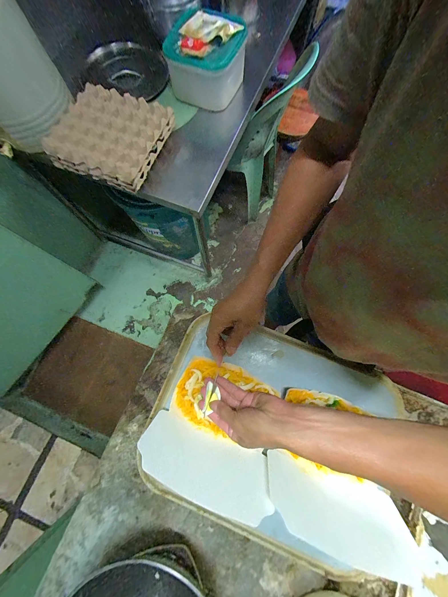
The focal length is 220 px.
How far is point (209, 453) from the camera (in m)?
0.303
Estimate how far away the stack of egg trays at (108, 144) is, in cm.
69.2
